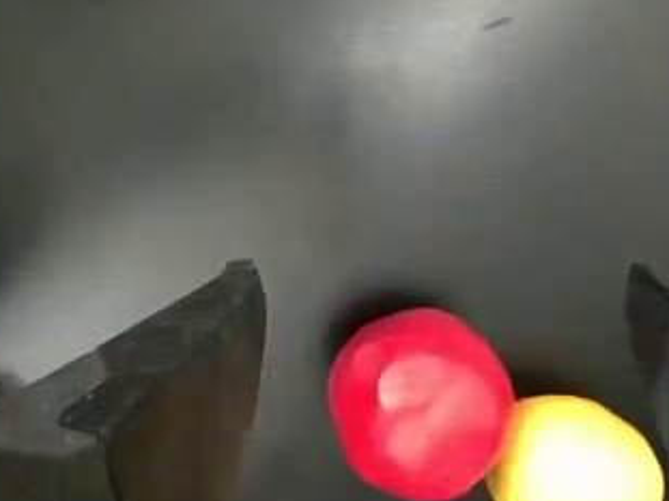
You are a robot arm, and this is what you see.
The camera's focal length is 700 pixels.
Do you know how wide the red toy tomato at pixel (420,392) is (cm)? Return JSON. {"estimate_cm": 6.6}
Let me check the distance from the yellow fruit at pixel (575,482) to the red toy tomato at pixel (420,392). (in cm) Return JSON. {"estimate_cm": 7.8}
